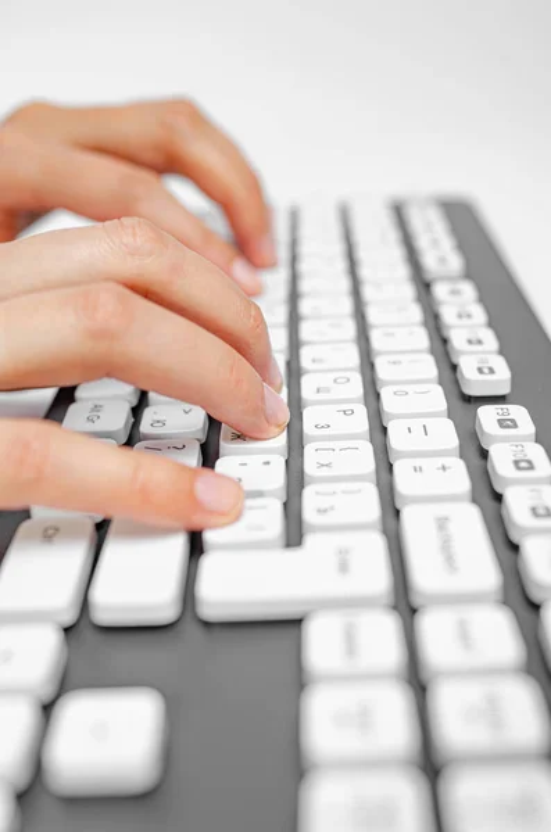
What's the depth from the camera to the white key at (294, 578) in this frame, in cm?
Measured from the camera, the white key at (294, 578) is 24.4 centimeters away.
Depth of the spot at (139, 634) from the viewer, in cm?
The spot at (139, 634) has a depth from the camera of 24.4 centimeters.
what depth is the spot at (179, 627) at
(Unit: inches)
The distance from the camera to the spot at (179, 627) is 9.6 inches.
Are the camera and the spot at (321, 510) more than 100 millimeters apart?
yes
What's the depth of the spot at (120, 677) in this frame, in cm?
From where the picture was taken, the spot at (120, 677) is about 23.7 centimeters away.
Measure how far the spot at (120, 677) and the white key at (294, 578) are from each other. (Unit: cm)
The spot at (120, 677) and the white key at (294, 578) sit about 3.5 centimeters from each other.
